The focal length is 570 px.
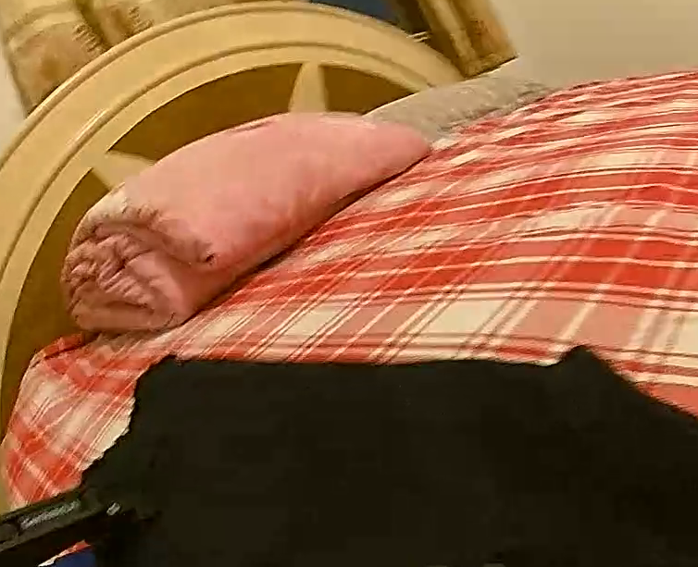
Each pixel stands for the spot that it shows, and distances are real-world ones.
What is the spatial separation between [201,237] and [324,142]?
26.0 cm

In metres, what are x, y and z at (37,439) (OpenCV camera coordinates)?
(-0.396, 0.164, 0.617)

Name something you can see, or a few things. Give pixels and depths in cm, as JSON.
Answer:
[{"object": "cream headboard", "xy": [17, 205], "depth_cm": 94.1}]

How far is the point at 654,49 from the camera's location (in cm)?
154.2

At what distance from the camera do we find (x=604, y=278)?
31.6cm

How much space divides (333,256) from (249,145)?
26.2 cm

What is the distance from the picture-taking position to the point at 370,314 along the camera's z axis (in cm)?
41.9

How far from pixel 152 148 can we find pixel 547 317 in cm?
102.1

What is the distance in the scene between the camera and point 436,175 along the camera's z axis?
2.627 ft

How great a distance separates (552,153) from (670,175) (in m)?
0.238

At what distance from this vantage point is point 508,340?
11.72 inches

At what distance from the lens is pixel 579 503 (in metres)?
0.171

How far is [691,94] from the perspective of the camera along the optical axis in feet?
2.538

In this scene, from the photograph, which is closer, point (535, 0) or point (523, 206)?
point (523, 206)

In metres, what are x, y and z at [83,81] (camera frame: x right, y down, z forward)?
(-0.548, -0.441, 1.034)

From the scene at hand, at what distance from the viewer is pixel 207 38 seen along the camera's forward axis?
47.90 inches

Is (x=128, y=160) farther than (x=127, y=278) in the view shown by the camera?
Yes

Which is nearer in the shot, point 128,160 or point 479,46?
point 128,160
